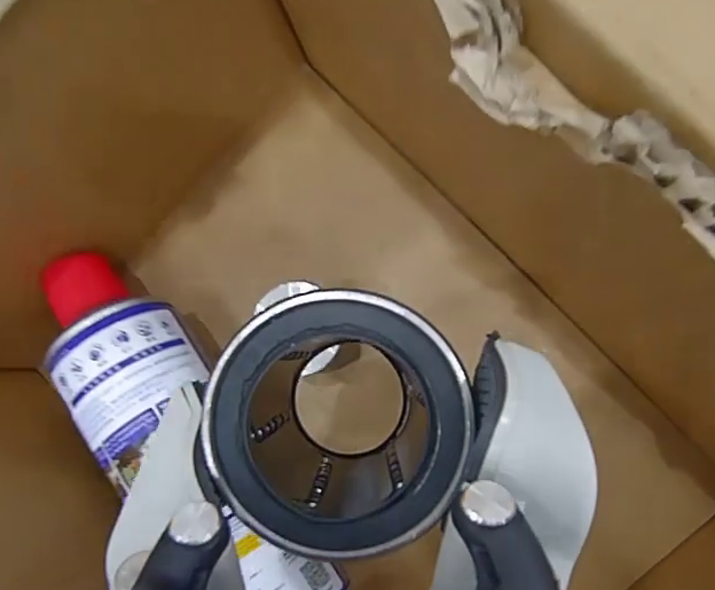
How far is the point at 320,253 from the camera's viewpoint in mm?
276

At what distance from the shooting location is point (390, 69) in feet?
0.63

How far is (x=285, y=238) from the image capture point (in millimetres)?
280

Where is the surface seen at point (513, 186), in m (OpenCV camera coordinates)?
(0.048, -0.034, 0.181)

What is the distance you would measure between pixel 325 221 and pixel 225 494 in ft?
0.65

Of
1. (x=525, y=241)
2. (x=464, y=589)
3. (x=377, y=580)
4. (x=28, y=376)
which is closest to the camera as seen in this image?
(x=464, y=589)

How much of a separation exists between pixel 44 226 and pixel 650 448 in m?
0.28

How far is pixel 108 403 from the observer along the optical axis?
0.708 ft

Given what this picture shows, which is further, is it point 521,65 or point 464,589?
point 521,65

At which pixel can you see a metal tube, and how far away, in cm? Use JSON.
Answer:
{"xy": [338, 427], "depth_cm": 26.3}

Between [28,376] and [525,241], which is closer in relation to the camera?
[525,241]

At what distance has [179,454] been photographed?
9.6 centimetres

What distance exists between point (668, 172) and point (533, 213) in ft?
0.25

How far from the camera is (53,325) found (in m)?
0.28

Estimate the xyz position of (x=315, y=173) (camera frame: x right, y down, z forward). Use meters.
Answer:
(-0.023, -0.058, 0.282)

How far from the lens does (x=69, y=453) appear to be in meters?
0.26

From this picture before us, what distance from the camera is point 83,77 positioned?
0.20 meters

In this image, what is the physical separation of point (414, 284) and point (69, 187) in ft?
0.50
